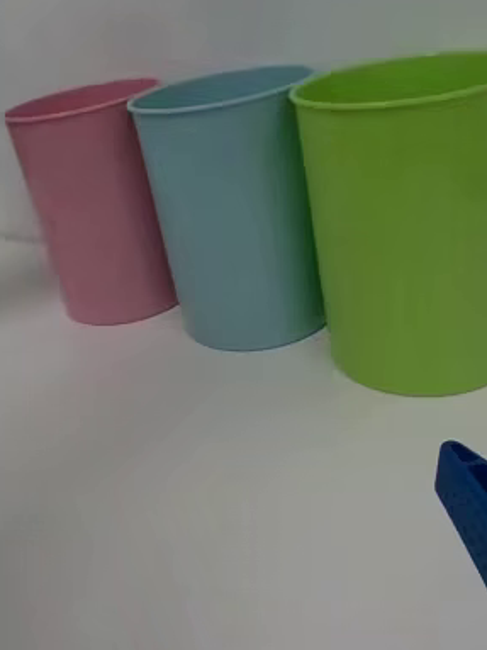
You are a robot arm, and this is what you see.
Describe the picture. Three round, open-topped bins in pink, light blue and green stand in a row on a whitish surface, with a dark blue gripper finger at the lower right edge.
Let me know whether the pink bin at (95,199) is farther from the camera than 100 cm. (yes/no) No
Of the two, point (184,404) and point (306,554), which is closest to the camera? point (306,554)
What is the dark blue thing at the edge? It looks like a finger of the gripper.
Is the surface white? Yes, it's whitish.
